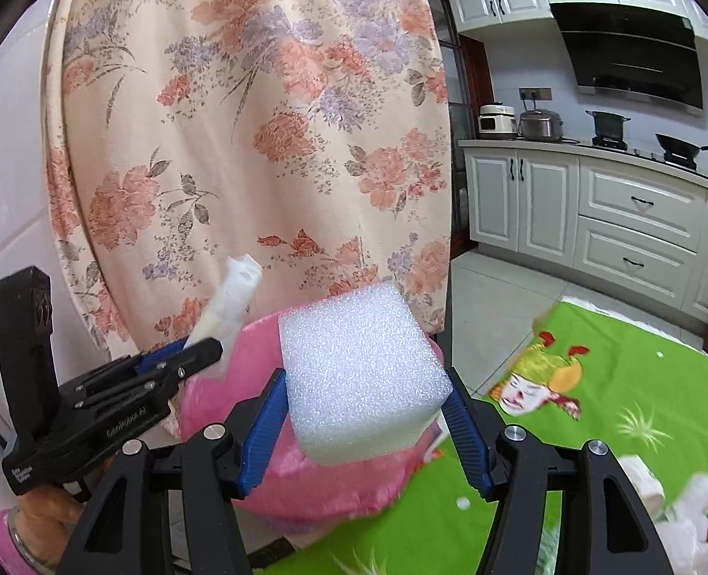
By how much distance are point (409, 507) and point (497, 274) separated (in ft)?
5.751

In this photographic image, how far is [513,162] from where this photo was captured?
142.2 centimetres

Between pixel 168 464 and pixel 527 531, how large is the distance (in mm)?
91

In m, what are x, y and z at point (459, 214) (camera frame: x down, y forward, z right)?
(-0.537, 2.017, 0.755)

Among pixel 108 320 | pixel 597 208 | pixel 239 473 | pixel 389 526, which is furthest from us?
pixel 597 208

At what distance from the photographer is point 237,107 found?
1.077 feet

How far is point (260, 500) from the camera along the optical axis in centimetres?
14.2

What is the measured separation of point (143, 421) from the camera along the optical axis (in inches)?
4.21

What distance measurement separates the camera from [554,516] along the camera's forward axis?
5.42 inches

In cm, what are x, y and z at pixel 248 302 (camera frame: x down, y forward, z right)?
(1.0, 21.0, -7.8)

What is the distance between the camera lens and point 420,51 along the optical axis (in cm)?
43.9

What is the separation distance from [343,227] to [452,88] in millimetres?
2034

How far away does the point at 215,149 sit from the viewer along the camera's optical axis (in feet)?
1.098

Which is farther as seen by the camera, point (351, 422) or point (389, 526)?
point (389, 526)

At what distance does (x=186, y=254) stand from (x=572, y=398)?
0.490m

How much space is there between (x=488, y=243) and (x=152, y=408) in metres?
2.020

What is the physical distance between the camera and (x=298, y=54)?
317 mm

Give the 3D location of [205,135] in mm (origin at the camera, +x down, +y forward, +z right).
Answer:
(-202, 320, -196)

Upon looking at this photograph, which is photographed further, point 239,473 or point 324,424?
point 324,424

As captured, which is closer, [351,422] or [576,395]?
[351,422]

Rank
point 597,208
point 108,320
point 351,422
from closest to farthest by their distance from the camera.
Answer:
point 351,422 → point 108,320 → point 597,208

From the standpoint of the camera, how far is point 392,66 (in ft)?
1.380

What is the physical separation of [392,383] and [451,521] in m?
0.167
